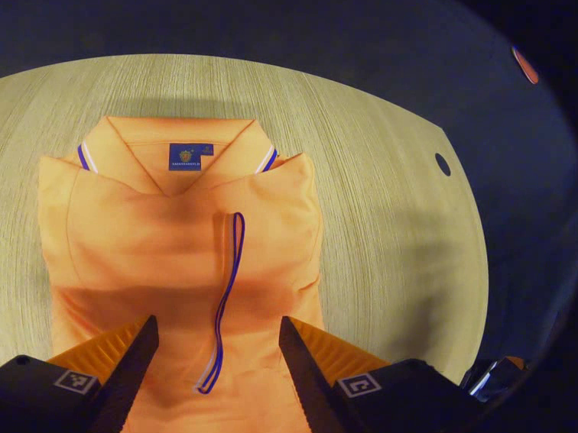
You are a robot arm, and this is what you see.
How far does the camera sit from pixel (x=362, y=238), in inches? 10.0 inches
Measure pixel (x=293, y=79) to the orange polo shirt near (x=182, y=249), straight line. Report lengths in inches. 12.1 inches
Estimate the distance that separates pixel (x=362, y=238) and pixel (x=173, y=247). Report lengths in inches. 7.4 inches
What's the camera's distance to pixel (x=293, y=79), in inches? 12.2 inches
